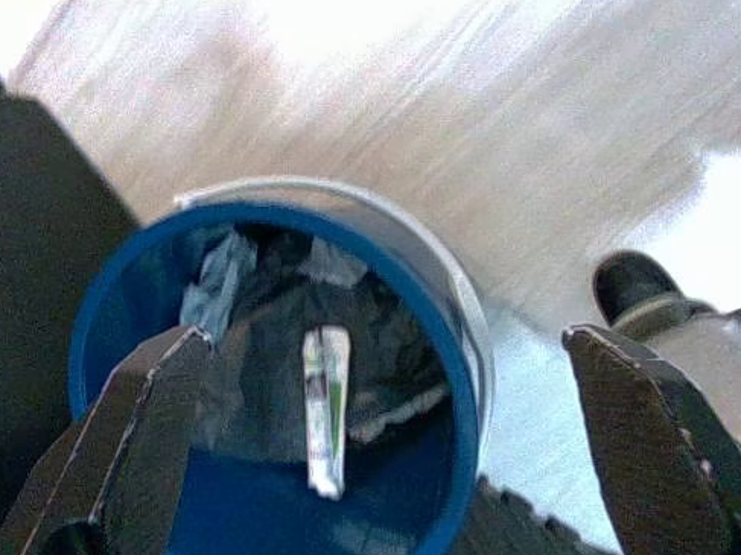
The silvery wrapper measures 3.8 centimetres across.
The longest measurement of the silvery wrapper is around 14.8 centimetres.
